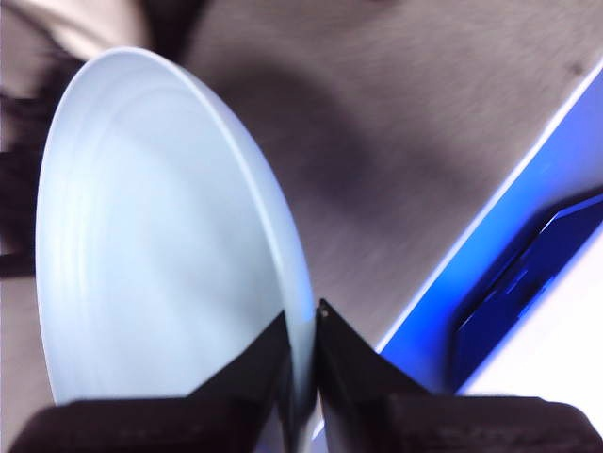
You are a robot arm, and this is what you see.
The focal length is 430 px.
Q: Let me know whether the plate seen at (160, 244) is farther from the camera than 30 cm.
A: Nope
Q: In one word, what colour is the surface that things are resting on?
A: Grey
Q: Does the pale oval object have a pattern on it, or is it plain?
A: Plain and smooth
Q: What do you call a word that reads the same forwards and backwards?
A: It is called a palindrome.
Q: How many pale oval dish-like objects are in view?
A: There is one pale oval dish-like object.
